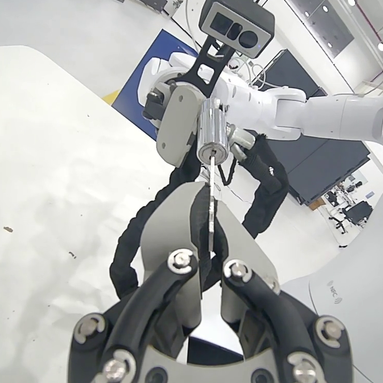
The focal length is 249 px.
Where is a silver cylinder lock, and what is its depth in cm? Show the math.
Pixel: (211, 133)
Opposite edges: (197, 131), (227, 131)
Apparent size = 227 - 197 = 30 px
Real size ≈ 1.9 cm
Distance from the camera = focal length * real size / apparent size = 249 * 1.9 / 30 = 15.8 cm
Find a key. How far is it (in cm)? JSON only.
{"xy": [212, 219], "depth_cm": 11.8}
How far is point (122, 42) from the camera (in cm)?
362.3
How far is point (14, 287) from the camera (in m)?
0.261
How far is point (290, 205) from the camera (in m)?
4.308
